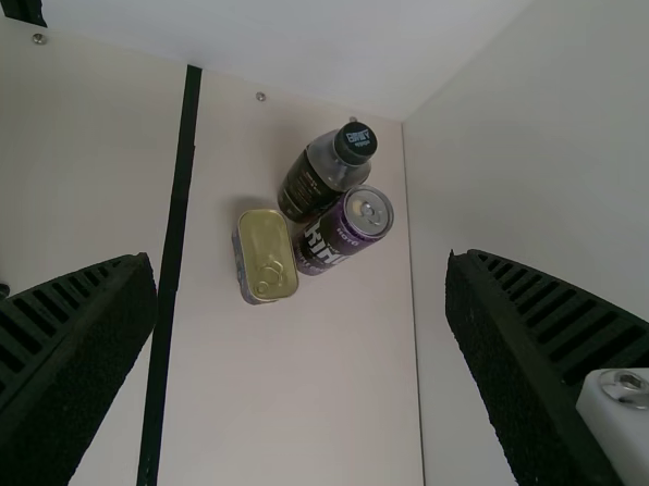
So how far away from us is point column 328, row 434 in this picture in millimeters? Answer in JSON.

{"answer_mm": 479}

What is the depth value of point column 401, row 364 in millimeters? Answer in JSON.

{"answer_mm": 544}

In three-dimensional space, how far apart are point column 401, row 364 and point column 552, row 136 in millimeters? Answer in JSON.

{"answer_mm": 318}

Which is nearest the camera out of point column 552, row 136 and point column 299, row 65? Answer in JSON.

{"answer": "point column 552, row 136"}

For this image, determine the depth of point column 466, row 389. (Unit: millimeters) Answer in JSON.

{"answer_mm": 471}

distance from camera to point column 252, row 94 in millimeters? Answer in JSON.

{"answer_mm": 572}

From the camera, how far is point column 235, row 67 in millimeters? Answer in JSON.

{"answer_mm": 553}

